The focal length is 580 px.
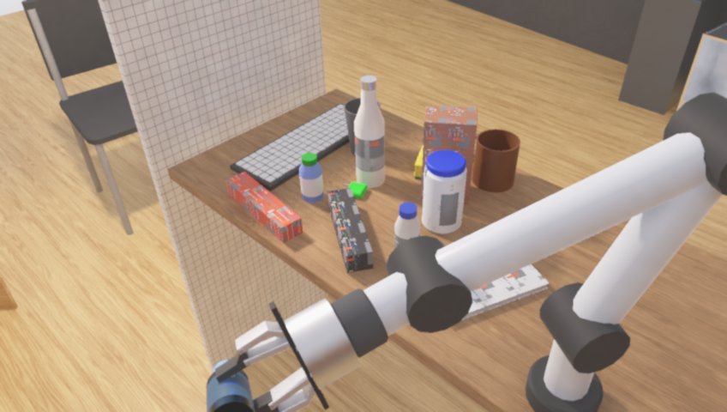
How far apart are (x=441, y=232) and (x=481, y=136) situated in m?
0.238

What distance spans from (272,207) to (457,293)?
562mm

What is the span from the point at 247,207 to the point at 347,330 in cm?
59.2

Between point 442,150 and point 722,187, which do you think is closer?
point 722,187

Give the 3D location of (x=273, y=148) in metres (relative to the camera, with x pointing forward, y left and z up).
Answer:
(1.302, 0.201, 0.128)

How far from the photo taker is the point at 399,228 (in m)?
0.961

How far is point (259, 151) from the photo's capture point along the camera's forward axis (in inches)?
50.97

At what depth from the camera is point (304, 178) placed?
3.725 ft

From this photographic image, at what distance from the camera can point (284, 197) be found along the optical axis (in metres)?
1.185

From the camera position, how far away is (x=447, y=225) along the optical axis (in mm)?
1065

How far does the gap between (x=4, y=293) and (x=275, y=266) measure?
100.0 cm

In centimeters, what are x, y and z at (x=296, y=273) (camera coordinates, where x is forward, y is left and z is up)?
(188.0, 21.9, -21.9)

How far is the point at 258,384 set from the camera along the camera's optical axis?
5.863ft

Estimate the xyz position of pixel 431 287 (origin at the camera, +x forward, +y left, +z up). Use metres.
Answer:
(0.606, -0.071, -0.085)

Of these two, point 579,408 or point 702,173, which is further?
point 579,408

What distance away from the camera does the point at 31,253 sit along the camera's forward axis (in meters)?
2.288

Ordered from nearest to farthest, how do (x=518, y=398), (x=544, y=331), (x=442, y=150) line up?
1. (x=518, y=398)
2. (x=544, y=331)
3. (x=442, y=150)

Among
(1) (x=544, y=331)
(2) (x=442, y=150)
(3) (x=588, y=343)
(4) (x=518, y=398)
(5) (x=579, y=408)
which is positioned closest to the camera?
(3) (x=588, y=343)

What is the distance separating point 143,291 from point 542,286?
1600 mm

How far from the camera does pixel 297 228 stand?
1.079 metres

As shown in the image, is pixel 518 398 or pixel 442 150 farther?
pixel 442 150

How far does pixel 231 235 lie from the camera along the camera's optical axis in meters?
1.592

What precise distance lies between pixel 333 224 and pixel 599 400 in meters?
0.546
